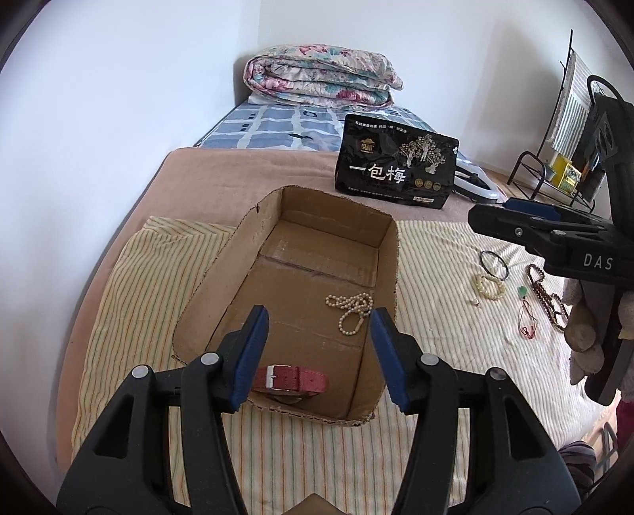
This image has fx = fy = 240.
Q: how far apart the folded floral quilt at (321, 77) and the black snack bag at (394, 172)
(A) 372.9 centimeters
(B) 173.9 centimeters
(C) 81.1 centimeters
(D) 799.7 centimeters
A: C
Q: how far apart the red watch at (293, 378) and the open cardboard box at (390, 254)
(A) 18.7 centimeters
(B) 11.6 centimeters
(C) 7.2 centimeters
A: A
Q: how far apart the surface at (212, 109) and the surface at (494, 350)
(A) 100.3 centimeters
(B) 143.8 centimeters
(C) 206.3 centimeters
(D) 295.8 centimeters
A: A
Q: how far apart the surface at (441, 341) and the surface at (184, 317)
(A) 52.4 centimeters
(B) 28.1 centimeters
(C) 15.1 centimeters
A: B
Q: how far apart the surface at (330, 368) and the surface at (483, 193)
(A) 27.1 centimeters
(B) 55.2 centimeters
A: B
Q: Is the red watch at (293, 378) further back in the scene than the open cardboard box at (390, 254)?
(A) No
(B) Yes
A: A
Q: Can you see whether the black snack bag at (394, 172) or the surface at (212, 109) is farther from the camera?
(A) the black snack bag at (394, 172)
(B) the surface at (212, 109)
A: B
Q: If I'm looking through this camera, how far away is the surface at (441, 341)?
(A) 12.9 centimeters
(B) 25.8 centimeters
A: B
